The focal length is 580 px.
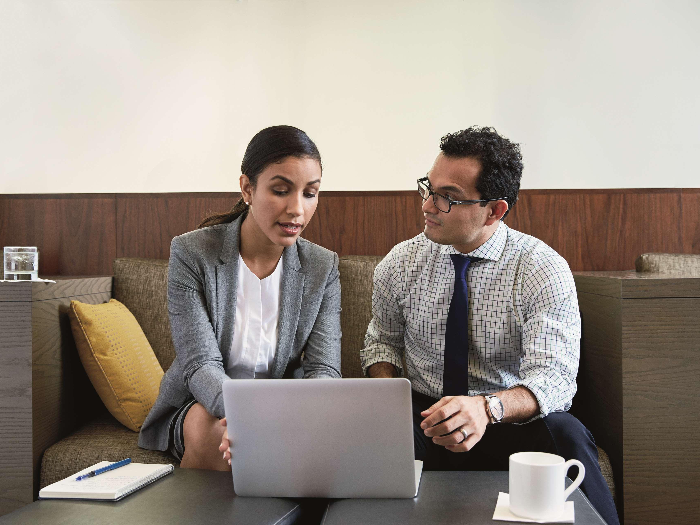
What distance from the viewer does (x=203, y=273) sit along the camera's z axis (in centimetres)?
152

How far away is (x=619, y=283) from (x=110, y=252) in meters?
1.90

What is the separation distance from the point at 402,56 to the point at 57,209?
154 centimetres

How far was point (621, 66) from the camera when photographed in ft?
7.55

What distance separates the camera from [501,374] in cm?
154

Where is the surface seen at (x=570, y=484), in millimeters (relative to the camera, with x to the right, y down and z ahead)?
(434, 438, 1146)

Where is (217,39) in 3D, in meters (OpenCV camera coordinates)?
(-0.55, -0.93, 2.43)

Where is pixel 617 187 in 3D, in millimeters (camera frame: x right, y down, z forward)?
(1061, -298, 2301)

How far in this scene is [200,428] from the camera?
1374mm

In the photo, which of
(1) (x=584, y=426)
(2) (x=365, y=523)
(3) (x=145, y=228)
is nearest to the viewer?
(2) (x=365, y=523)

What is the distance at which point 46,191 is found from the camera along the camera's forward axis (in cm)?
245

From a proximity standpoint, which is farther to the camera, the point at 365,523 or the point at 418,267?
the point at 418,267

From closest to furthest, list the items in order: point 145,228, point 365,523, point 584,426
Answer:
point 365,523 < point 584,426 < point 145,228

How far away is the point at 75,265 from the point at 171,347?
25.6 inches

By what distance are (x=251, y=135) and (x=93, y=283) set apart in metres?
0.86

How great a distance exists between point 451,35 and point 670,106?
0.91m

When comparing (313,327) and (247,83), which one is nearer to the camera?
(313,327)

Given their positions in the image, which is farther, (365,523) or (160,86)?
(160,86)

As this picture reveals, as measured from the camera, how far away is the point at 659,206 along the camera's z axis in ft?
7.41

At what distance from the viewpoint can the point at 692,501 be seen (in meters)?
1.51

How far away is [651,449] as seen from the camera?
1522mm

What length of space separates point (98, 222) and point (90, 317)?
2.45 ft

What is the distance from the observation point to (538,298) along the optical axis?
1.47 metres
